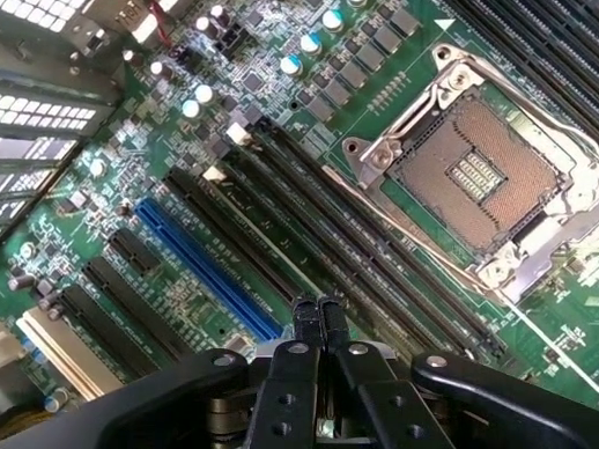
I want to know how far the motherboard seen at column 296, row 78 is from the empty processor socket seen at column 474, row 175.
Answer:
About 0.090 m.
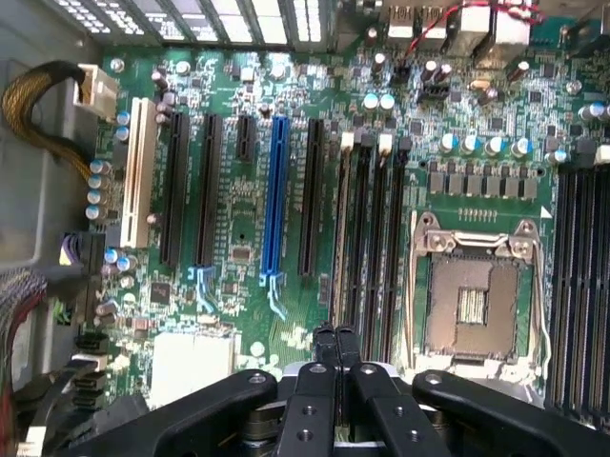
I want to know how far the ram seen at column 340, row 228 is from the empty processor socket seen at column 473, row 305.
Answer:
About 0.087 m.
